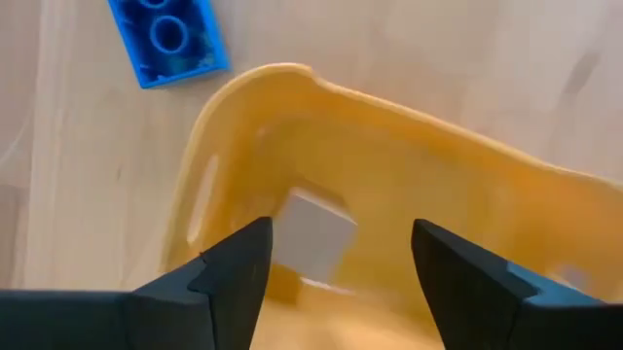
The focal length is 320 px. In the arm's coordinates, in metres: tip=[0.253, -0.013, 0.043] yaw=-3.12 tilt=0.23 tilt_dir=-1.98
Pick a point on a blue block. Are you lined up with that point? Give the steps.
Blue block: pixel (167, 39)
Spot straight below the gripper: (332, 214)
Gap right in the image: about -0.066 m
Gap up in the image: about 0.072 m
Image right, in the arm's axes = (cos(yaw), sin(yaw)) = (cos(-3.12), sin(-3.12)) = (-1.000, -0.022)
Image up, in the arm's axes = (-sin(yaw), cos(yaw)) = (0.022, -1.000)
Move = gap right * image right + gap up * image up = -0.066 * (-1.000, -0.022) + 0.072 * (0.022, -1.000) = (0.068, -0.071) m
New position = tip + move = (0.253, -0.013) + (0.068, -0.071) = (0.321, -0.084) m
Length of the move = sqrt(0.068^2 + (-0.071)^2) = 0.098 m
Lined up (within 0.02 m)? 0.098 >= 0.02, so no
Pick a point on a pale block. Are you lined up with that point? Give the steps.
Pale block: pixel (313, 233)
Spot straight below the gripper: (332, 214)
Gap right in the image: about -0.008 m
Gap up in the image: about -0.008 m
Image right, in the arm's axes = (cos(yaw), sin(yaw)) = (cos(-3.12), sin(-3.12)) = (-1.000, -0.022)
Image up, in the arm's axes = (-sin(yaw), cos(yaw)) = (0.022, -1.000)
Move = gap right * image right + gap up * image up = -0.008 * (-1.000, -0.022) + (-0.008) * (0.022, -1.000) = (0.008, 0.008) m
New position = tip + move = (0.253, -0.013) + (0.008, 0.008) = (0.261, -0.005) m
Length of the move = sqrt(0.008^2 + 0.008^2) = 0.011 m
Lined up (within 0.02 m)? 0.011 < 0.02, so yes
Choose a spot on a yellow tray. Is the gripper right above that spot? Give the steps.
Yellow tray: pixel (409, 166)
Spot straight below the gripper: (332, 214)
Gap right in the image: about 0.041 m
Gap up in the image: about 0.018 m
Image right, in the arm's axes = (cos(yaw), sin(yaw)) = (cos(-3.12), sin(-3.12)) = (-1.000, -0.022)
Image up, in the arm's axes = (-sin(yaw), cos(yaw)) = (0.022, -1.000)
Move = gap right * image right + gap up * image up = 0.041 * (-1.000, -0.022) + 0.018 * (0.022, -1.000) = (-0.041, -0.019) m
New position = tip + move = (0.253, -0.013) + (-0.041, -0.019) = (0.212, -0.032) m
Length of the move = sqrt((-0.041)^2 + (-0.019)^2) = 0.045 m
Lined up (within 0.02 m)? 0.045 >= 0.02, so no
